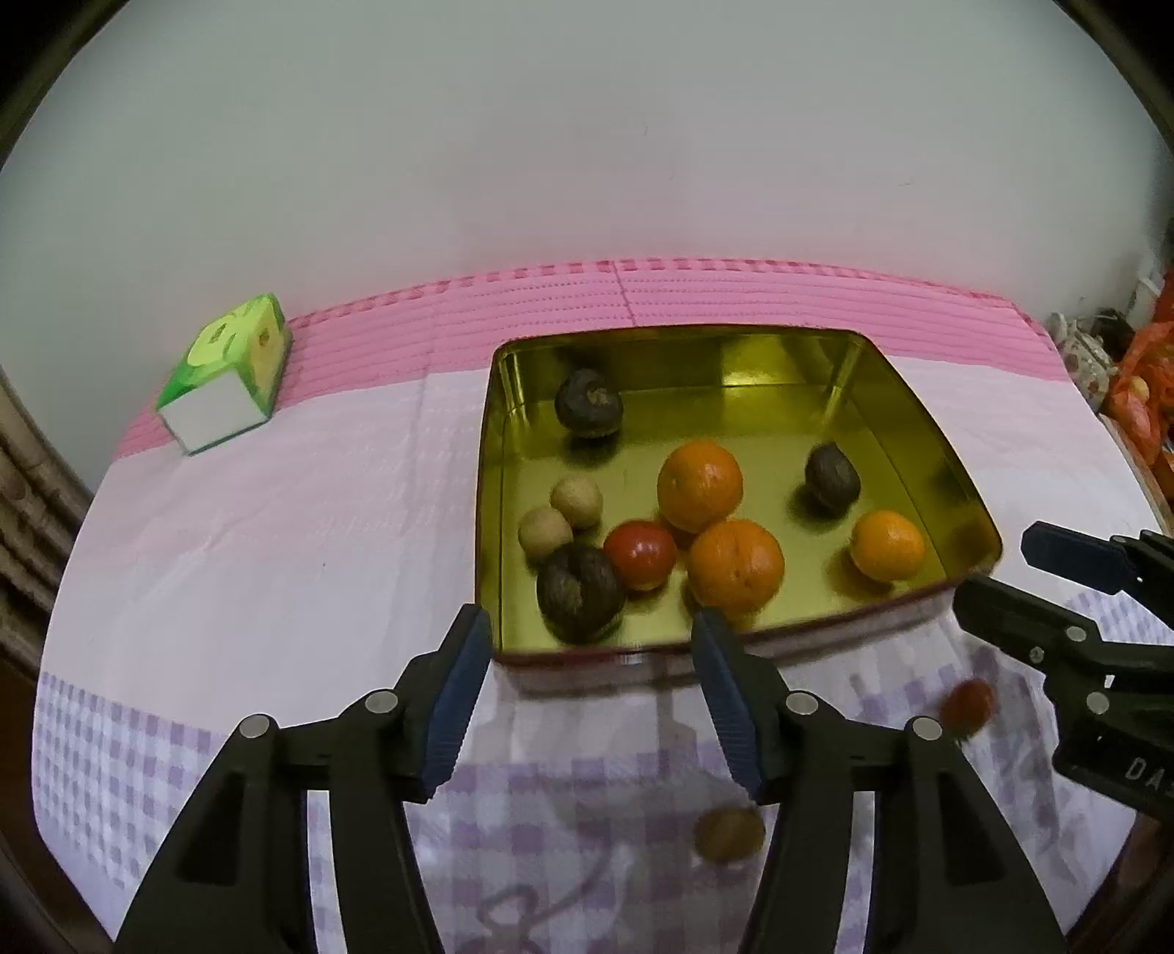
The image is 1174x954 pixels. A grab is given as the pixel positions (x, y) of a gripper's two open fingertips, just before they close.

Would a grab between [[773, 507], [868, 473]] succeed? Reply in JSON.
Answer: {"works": true}

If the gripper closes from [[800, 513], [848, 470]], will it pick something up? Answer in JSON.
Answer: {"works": true}

